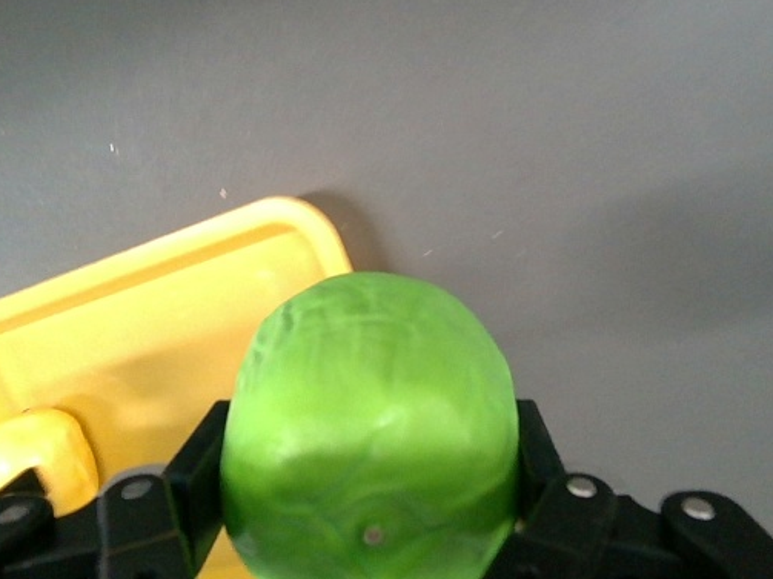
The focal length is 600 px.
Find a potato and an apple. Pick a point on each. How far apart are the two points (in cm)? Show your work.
Potato: pixel (39, 452), depth: about 39.3 cm
Apple: pixel (368, 423), depth: about 11.3 cm
Difference in the image plane: about 26.2 cm
Depth difference = 39.3 - 11.3 = 28.0 cm
Distance = sqrt(difference in the image plane^2 + depth difference^2) = sqrt(26.2^2 + 28.0^2) = 38.3 cm
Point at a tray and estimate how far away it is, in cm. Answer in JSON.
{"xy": [137, 314], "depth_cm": 40.4}
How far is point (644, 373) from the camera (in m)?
0.342
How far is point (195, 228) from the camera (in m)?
0.359
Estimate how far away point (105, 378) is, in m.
0.421
